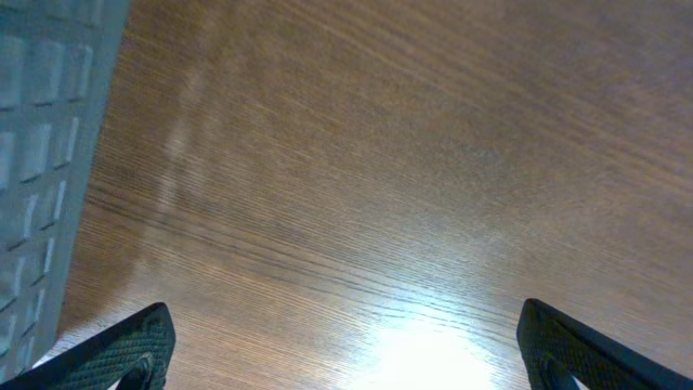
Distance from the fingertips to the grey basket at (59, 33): 16.5 centimeters.
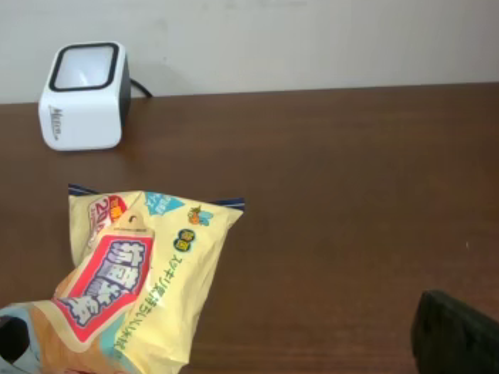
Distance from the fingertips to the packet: 17.9 centimeters.
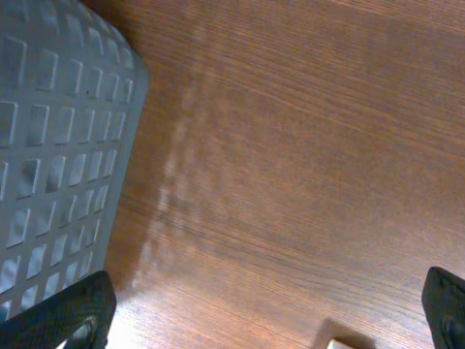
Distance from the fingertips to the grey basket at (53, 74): 20.1 centimeters.
